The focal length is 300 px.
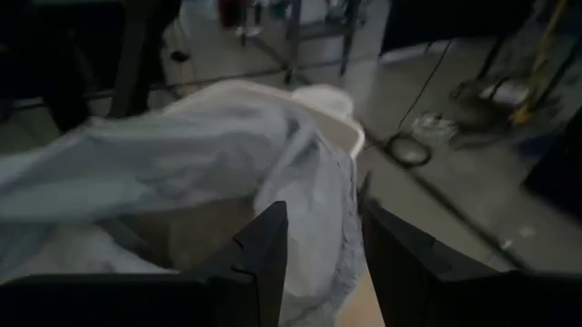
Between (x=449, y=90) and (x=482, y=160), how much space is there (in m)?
0.976

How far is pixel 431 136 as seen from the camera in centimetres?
204.5

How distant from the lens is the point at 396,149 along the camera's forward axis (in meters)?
1.909

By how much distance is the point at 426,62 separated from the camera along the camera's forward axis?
308.5 centimetres

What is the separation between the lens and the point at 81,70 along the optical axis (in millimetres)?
774

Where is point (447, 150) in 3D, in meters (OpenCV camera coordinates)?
(1.026, -0.095, 1.954)

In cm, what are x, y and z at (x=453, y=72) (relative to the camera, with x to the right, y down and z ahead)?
(159.2, -92.3, 292.0)

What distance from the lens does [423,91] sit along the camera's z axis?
8.461ft

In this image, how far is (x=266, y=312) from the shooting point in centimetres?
7.1

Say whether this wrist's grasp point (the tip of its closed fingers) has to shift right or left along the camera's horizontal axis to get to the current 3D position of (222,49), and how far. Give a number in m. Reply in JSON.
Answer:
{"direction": "left", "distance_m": 0.744}

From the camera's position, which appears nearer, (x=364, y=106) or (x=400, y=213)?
(x=400, y=213)

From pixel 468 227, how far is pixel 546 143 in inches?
47.29

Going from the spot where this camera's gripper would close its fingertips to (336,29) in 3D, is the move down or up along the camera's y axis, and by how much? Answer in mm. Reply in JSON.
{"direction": "up", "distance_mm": 1185}

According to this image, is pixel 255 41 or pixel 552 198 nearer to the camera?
pixel 552 198

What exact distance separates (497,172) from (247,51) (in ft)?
8.012

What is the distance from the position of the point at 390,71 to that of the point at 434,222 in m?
1.827

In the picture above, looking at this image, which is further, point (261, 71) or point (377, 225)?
point (261, 71)

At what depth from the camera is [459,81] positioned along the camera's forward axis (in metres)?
2.784

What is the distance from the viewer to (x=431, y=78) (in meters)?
2.787

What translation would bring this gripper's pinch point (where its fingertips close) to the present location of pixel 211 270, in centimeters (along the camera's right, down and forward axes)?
(-2.7, 0.3, -4.9)

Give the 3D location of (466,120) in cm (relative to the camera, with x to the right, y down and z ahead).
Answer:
(133.3, -34.1, 225.3)

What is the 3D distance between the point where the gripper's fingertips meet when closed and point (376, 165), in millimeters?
1746

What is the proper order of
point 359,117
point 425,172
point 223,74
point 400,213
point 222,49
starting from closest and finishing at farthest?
1. point 400,213
2. point 425,172
3. point 359,117
4. point 223,74
5. point 222,49

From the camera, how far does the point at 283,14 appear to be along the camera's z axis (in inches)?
105.69

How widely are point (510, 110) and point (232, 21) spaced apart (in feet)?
9.603

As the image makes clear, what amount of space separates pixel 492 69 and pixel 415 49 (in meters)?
0.893

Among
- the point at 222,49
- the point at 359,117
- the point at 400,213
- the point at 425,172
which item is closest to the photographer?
the point at 400,213
